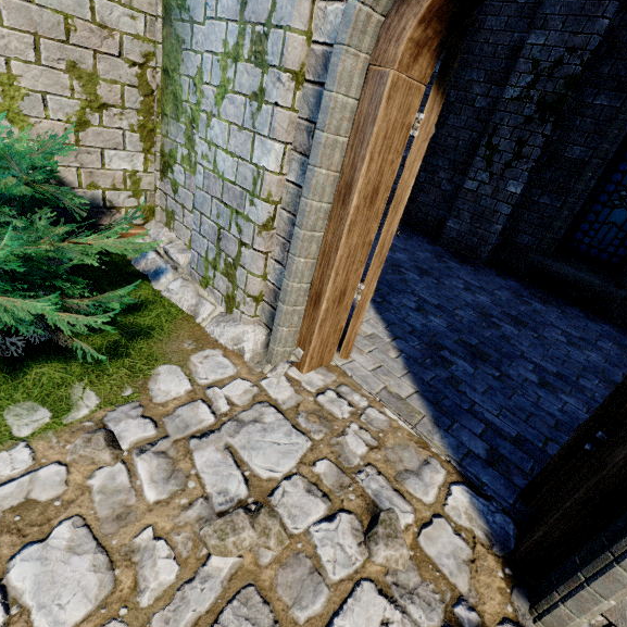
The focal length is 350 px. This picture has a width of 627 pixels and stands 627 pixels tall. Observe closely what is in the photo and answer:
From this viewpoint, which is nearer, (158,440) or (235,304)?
(158,440)

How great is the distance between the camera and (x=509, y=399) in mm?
3094

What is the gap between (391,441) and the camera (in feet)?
7.81

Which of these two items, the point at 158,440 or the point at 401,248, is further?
the point at 401,248

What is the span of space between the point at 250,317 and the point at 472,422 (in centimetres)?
195

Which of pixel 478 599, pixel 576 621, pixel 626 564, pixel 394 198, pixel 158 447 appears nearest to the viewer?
pixel 626 564

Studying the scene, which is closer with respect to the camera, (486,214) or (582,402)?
(582,402)

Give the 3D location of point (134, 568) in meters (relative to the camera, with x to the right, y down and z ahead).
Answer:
(-0.80, 1.14, 1.57)

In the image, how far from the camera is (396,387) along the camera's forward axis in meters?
2.86

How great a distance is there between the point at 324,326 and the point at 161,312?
1.47m

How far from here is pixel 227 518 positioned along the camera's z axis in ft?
5.57

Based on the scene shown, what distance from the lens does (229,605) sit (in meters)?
1.50

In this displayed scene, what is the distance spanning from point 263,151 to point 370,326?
202cm

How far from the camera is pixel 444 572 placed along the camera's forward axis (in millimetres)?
1735

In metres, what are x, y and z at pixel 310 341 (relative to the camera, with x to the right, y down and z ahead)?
(-0.02, 0.21, 2.61)

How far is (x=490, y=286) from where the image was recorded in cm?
568

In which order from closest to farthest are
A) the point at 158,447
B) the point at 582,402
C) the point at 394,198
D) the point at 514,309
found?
the point at 158,447 < the point at 394,198 < the point at 582,402 < the point at 514,309

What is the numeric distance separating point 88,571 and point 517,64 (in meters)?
7.82

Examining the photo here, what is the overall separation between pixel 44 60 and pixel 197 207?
5.19 feet

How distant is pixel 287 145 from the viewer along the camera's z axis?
220cm

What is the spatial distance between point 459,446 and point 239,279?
80.8 inches

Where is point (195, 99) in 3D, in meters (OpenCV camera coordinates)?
(-1.02, -1.85, 3.03)

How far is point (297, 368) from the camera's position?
280cm
